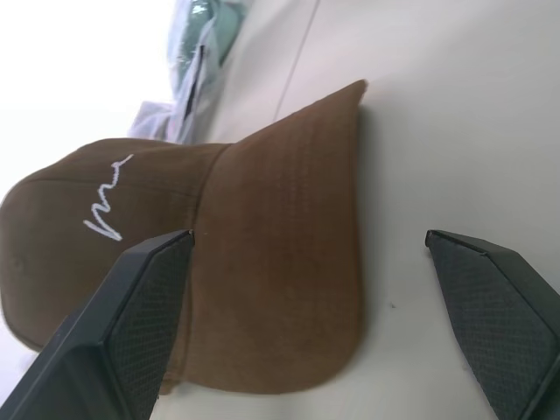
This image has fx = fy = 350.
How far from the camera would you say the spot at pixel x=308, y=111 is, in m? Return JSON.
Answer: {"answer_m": 0.153}
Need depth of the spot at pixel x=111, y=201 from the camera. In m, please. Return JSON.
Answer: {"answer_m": 0.154}
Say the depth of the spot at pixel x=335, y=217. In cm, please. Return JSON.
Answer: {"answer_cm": 12.5}
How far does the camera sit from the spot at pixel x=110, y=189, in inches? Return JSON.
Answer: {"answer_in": 6.1}
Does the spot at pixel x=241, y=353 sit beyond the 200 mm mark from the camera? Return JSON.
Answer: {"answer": false}
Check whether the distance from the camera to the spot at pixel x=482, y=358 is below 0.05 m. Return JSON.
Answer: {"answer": false}
